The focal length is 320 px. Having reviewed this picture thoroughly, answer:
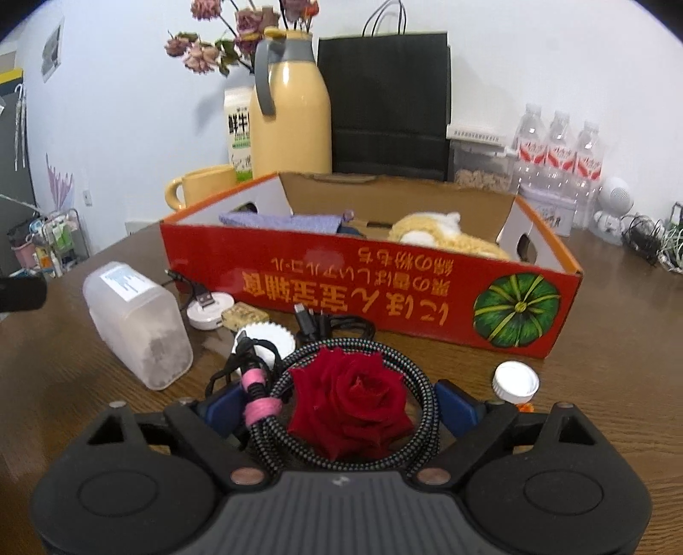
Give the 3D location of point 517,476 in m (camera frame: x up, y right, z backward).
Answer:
(-0.034, 0.035, -0.050)

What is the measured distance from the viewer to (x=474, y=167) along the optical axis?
462mm

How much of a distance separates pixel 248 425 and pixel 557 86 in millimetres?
724

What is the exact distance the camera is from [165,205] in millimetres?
952

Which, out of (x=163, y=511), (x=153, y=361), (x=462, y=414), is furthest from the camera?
(x=153, y=361)

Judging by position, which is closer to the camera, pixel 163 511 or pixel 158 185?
pixel 163 511

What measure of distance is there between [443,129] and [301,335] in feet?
1.468

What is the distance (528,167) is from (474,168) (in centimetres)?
13.0

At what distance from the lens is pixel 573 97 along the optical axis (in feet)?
1.291

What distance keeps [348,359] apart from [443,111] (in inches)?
19.38

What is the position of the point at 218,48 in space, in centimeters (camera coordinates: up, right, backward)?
(51.4, -24.5, -43.4)

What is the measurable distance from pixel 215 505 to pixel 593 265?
0.495 m

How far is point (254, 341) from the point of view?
0.467 ft

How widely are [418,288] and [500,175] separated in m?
0.393

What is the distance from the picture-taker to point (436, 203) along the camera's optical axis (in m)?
0.372

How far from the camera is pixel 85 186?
1096 mm

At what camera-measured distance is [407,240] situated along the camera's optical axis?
0.208m

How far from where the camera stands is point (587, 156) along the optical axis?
1.348 ft

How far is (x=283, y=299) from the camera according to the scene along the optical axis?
23.7cm

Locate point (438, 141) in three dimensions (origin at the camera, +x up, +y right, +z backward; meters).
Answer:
(0.281, 0.163, -0.466)

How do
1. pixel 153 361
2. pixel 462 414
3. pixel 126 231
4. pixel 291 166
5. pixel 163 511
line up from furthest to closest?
pixel 126 231
pixel 291 166
pixel 153 361
pixel 462 414
pixel 163 511

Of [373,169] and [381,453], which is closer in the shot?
[381,453]

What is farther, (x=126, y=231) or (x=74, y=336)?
(x=126, y=231)
